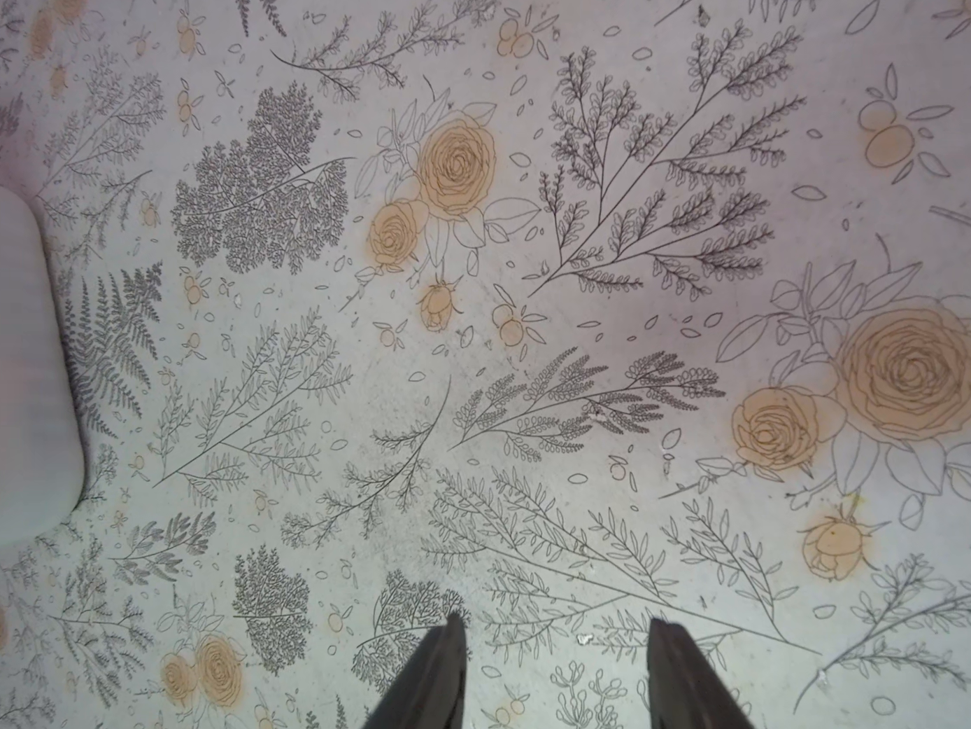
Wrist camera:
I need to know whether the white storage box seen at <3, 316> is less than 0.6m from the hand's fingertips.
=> Yes
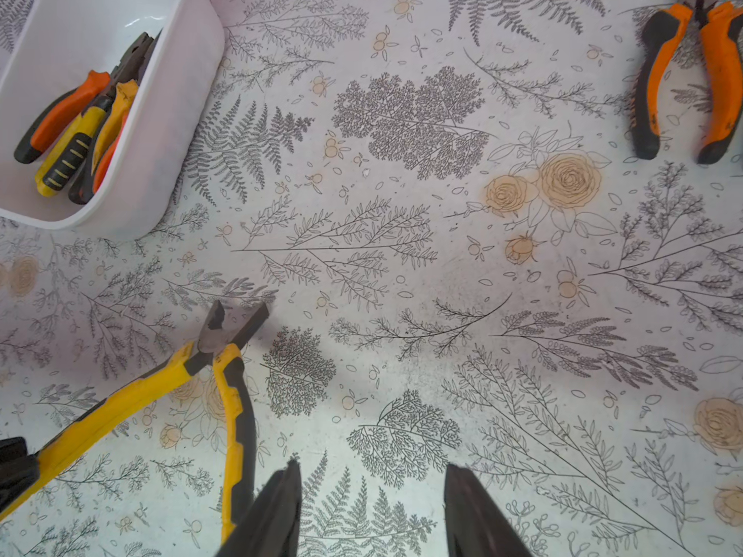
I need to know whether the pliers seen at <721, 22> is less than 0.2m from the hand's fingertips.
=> No
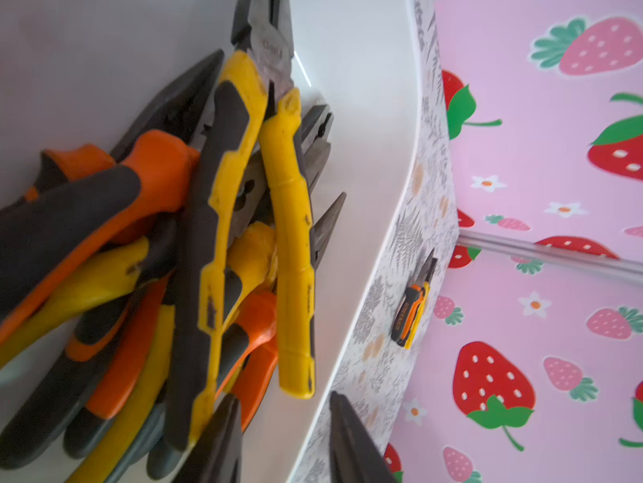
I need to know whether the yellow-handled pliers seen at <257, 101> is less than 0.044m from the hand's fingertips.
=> No
